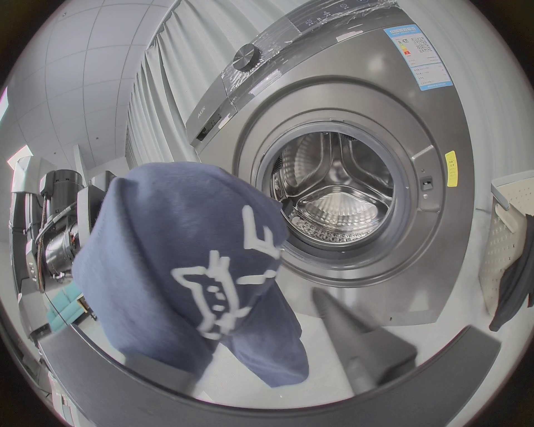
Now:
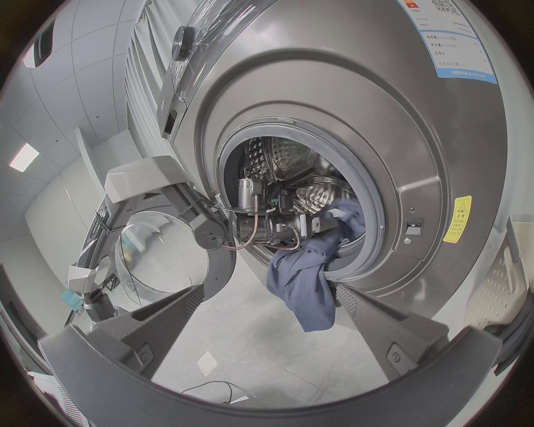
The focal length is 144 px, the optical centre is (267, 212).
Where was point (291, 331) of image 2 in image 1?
[321, 345]
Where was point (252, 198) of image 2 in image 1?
moved
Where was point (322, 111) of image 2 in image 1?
[360, 114]
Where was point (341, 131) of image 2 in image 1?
[373, 126]
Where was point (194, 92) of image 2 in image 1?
[250, 97]
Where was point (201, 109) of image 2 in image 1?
[254, 113]
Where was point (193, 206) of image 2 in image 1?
moved
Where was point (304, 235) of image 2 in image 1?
moved
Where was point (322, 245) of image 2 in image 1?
moved
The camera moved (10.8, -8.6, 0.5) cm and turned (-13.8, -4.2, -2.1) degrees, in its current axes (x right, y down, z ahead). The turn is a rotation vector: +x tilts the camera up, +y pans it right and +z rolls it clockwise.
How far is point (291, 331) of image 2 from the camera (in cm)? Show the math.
Same point in image 1: (321, 345)
Lens distortion: too large to triangulate
Depth by eye ≈ 45.2 cm
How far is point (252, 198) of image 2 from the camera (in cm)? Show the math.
Same point in image 1: it moved, so can't triangulate
Depth by eye ≈ 25.2 cm
